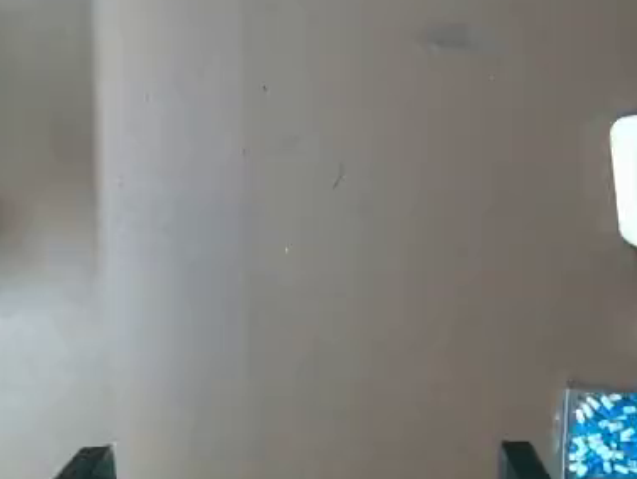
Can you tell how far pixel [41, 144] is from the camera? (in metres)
around 0.583 metres
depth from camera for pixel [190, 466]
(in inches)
around 24.5 inches
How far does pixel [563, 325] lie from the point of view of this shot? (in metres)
around 0.568 metres
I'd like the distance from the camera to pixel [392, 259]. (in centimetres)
around 57.2 centimetres
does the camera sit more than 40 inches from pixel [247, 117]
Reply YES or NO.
NO
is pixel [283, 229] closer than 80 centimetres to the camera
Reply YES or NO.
YES
